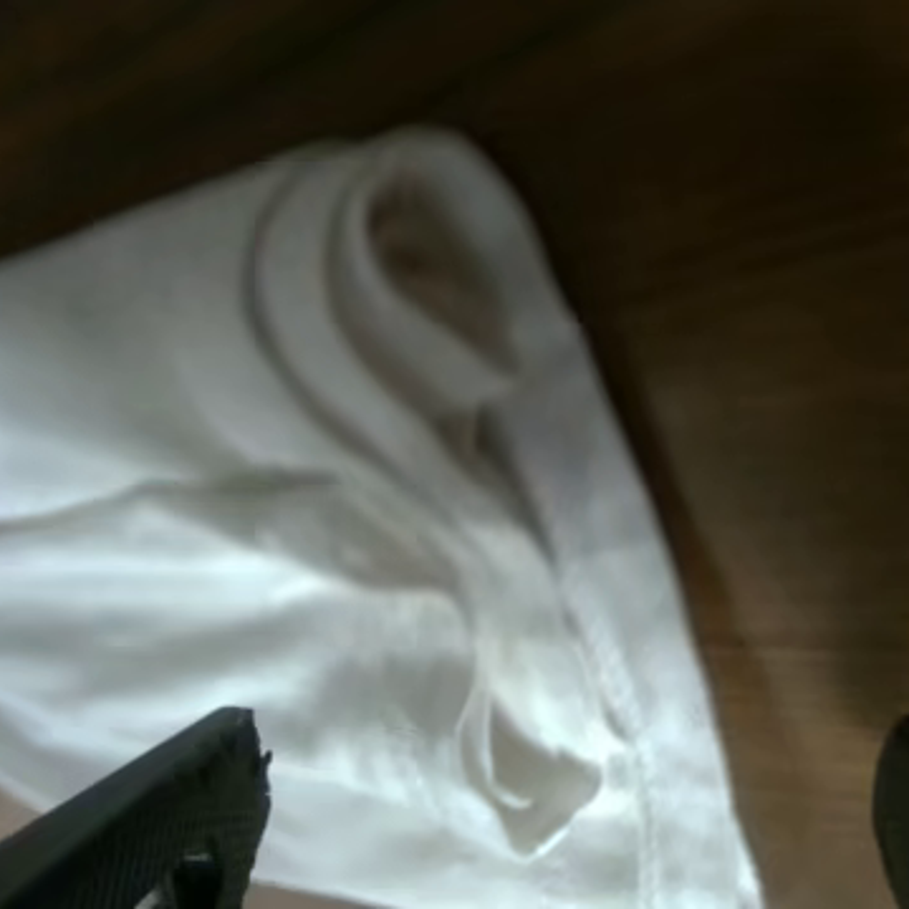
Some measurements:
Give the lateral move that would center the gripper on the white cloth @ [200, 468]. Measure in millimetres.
Looks like 57 mm left.
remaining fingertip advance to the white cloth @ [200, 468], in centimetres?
4.0 cm in the pointing direction.
